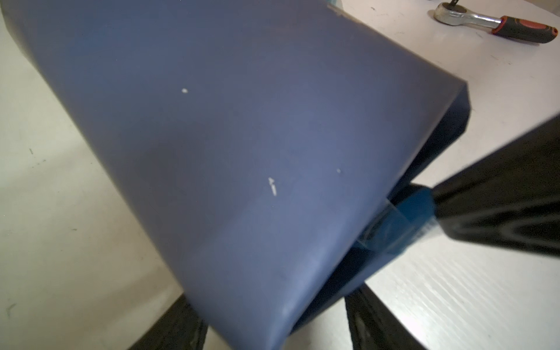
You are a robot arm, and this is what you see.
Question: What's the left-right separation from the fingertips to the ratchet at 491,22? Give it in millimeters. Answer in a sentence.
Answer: For the fingers to line up with the ratchet at 491,22, the hand should shift 282 millimeters to the right.

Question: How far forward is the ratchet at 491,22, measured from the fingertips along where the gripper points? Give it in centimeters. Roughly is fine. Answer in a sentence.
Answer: The axial distance from the jaws to the ratchet at 491,22 is 25 centimeters.

